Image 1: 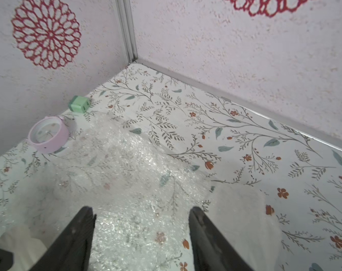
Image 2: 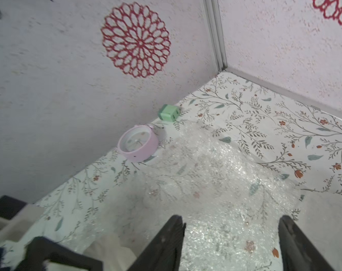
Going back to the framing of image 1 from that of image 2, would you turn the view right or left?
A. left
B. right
B.
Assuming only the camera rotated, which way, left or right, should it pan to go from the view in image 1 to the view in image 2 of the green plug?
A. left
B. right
A.
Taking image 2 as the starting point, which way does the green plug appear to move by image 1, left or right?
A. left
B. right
A.
